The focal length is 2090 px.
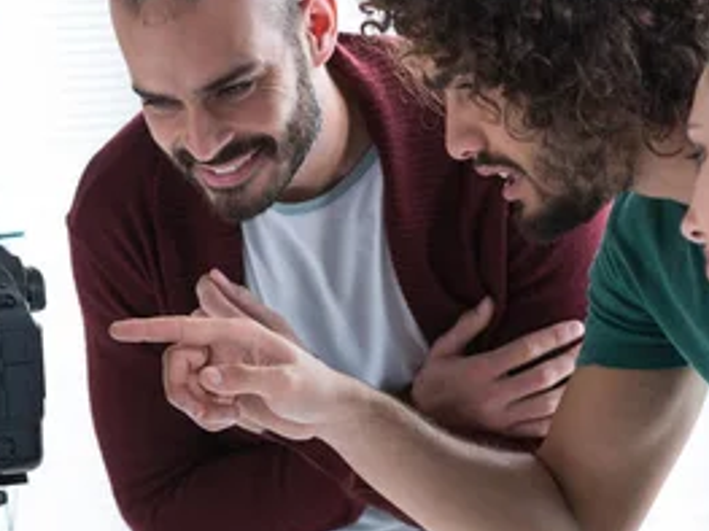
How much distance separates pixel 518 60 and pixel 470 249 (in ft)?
1.10

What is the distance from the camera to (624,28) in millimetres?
1671

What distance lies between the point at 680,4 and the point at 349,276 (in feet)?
1.55

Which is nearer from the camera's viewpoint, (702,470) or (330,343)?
(330,343)

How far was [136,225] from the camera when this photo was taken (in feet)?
6.64

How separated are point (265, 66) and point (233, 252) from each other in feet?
0.63

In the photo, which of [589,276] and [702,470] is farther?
[702,470]

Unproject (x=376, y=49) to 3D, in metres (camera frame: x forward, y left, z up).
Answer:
(2.07, -0.02, 0.21)

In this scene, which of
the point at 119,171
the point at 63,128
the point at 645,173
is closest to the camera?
the point at 645,173

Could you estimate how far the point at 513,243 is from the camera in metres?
1.98

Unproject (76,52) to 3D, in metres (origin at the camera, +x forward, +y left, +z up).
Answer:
(3.16, 0.42, 0.32)

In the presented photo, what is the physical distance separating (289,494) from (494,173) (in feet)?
1.27

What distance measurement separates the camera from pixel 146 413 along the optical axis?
204cm

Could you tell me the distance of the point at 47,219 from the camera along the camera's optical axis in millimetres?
3183

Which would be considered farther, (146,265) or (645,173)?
(146,265)

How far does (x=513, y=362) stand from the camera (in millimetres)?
1900

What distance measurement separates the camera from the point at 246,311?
72.7 inches

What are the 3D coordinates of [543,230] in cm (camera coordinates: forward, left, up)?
(175, -16, 3)

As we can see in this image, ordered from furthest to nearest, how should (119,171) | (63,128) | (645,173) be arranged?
(63,128) → (119,171) → (645,173)

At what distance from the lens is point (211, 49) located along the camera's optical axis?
1.90 m

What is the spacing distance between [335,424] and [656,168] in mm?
344

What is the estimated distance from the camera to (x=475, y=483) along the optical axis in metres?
1.79

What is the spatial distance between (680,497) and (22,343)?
211 centimetres
